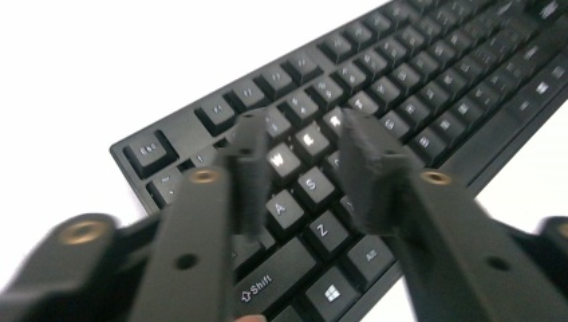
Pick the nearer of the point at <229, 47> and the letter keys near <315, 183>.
I'd say the letter keys near <315, 183>.
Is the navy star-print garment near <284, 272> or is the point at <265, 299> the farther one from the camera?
I can't spot any navy star-print garment.
